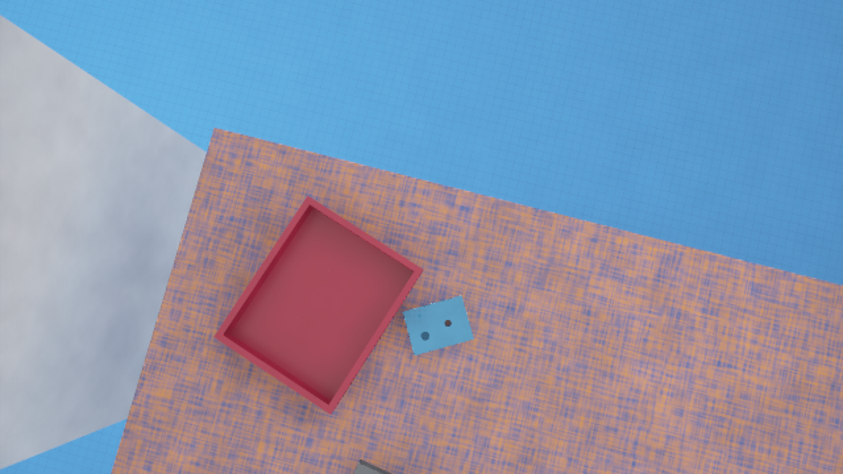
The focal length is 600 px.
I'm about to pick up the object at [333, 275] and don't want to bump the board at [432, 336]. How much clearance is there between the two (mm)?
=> 6 millimeters
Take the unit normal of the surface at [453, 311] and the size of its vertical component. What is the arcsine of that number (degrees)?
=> 90 degrees
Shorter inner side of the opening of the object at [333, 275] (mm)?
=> 165 millimeters
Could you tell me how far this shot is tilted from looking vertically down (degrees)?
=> 6 degrees
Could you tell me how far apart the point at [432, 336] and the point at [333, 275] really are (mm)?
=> 156 millimeters
